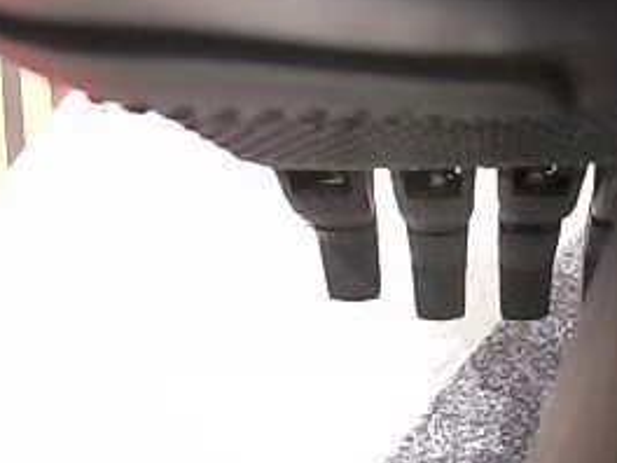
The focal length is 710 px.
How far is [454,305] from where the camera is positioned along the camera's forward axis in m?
0.20

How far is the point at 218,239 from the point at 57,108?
7.66 inches

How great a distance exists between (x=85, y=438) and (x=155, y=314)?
107 millimetres

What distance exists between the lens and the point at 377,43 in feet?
0.20

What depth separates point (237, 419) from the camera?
0.54 m

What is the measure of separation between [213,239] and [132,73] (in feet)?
1.76

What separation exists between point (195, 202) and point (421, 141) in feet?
1.77

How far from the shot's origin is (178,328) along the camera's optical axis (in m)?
0.58

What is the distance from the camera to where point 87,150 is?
0.66 metres

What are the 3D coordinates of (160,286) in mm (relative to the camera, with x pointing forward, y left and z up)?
(601, 114, -46)

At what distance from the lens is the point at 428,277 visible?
0.19m

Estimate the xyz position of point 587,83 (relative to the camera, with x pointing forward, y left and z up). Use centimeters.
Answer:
(6.0, -2.3, 1.3)

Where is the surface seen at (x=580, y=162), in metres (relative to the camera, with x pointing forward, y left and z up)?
(0.076, -0.029, 0.008)

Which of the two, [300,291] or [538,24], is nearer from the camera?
[538,24]

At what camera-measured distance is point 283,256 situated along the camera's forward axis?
579 mm

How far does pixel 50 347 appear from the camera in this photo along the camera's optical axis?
61.1cm

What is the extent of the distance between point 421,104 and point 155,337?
0.54 meters

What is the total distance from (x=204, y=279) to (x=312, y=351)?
0.351 ft

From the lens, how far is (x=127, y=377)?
582mm
